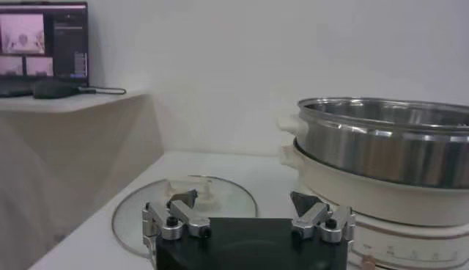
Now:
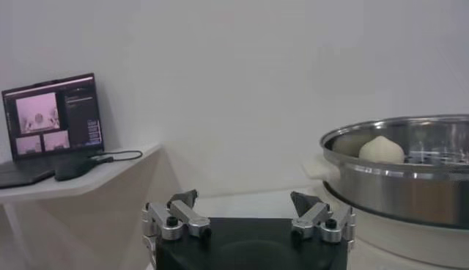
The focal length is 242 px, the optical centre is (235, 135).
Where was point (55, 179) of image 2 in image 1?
[33, 97]
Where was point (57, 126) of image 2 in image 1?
[42, 51]
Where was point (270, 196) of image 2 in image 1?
[245, 159]
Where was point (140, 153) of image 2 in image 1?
[124, 91]
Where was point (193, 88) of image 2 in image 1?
[188, 38]
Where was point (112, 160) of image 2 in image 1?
[95, 92]
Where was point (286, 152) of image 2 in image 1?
[268, 120]
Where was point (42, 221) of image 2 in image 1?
[16, 147]
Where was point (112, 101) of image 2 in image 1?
[104, 37]
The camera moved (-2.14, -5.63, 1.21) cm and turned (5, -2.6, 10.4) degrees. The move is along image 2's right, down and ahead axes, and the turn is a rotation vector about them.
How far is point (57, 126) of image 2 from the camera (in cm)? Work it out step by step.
Match in image 1: (42, 51)
Lens distortion: small
With the camera's turn undone = (42, 51) rotated by (-5, 2.6, -10.4) degrees = (53, 109)
Disparity in y = 109 - 126 = -17 px
Pixels from centre = 109 - 135 = -26 px
Depth = (focal length · move down - pixels from centre · move ahead) / disparity = (242 · (-5.63) - (-26) · 1.21) / (-17) = (-1362.46 - (-31.46)) / (-17) = -1331 / (-17) = 78.3 cm
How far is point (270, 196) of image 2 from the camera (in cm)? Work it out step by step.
Match in image 1: (245, 159)
Lens distortion: small
With the camera's turn undone = (245, 159) rotated by (-5, 2.6, -10.4) degrees = (262, 177)
Disparity in y = 177 - 196 = -19 px
Pixels from centre = 177 - 135 = 42 px
Depth = (focal length · move down - pixels from centre · move ahead) / disparity = (242 · (-5.63) - 42 · 1.21) / (-19) = (-1362.46 - 50.82) / (-19) = -1413.28 / (-19) = 74.4 cm
